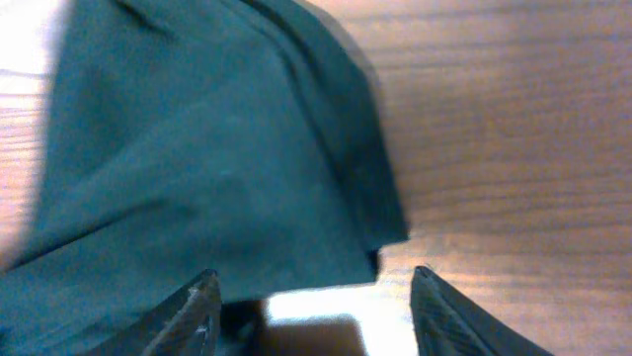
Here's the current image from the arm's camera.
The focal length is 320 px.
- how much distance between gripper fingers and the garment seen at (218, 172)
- About 4 inches straight-line.
